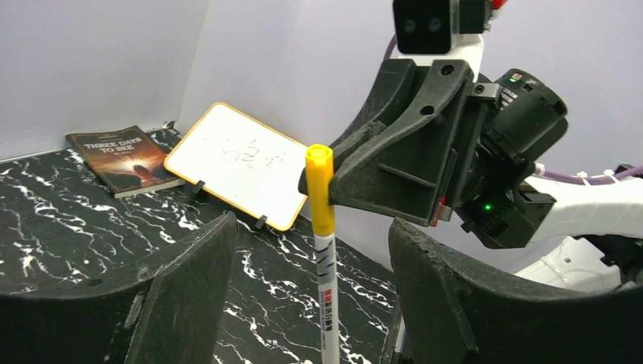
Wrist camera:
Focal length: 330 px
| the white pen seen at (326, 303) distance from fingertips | 5.0 centimetres |
